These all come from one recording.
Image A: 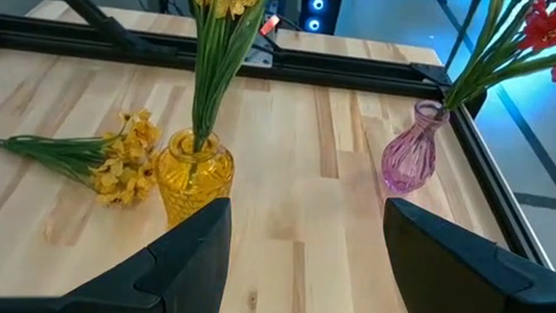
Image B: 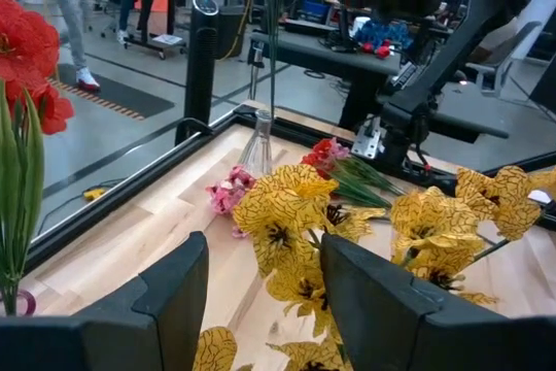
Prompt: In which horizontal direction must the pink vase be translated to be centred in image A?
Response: left

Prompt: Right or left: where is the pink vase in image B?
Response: left

